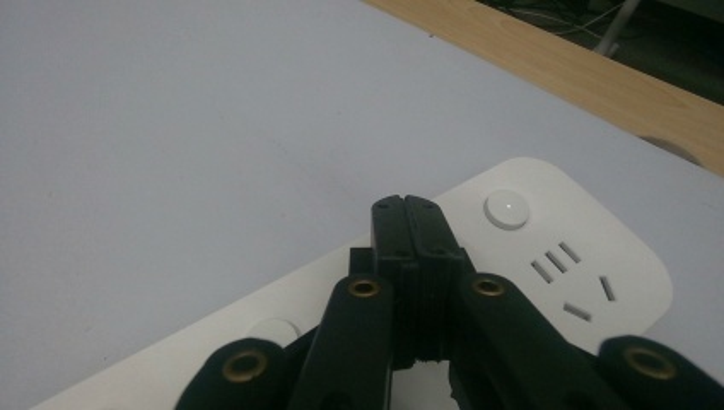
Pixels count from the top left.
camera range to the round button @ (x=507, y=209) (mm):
121
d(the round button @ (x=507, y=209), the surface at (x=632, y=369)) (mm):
71
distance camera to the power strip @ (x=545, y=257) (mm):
115
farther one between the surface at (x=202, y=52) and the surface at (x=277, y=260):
surface at (x=202, y=52)
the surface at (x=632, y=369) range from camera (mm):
55
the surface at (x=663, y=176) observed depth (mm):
177
